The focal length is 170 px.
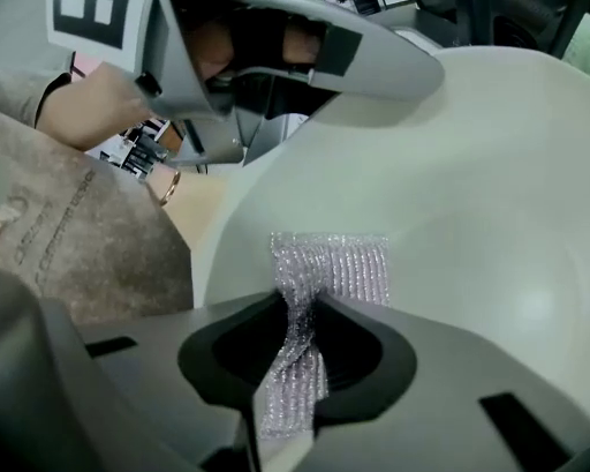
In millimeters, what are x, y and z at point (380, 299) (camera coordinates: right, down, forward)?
(60, 46, 113)

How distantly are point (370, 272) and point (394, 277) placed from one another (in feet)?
0.065

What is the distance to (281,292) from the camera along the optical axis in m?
0.106

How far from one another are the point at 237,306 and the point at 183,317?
1.04 inches

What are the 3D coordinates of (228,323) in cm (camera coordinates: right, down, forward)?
(-2.8, 3.8, 7.1)

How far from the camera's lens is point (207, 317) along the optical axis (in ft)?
0.237

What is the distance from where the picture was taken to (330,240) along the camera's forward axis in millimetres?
113

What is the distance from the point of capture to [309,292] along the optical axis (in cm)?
10.8

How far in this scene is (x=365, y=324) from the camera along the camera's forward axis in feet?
0.227

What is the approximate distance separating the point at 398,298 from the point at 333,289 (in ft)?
0.164

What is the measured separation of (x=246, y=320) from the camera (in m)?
0.076

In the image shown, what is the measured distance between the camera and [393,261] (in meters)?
0.115

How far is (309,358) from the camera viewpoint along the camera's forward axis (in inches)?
4.39

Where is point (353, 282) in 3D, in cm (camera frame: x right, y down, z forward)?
(3.9, 3.2, 11.3)

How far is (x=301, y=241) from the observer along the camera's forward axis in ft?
0.368

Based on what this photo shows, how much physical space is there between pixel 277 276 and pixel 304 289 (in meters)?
0.019

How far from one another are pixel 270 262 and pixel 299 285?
24mm
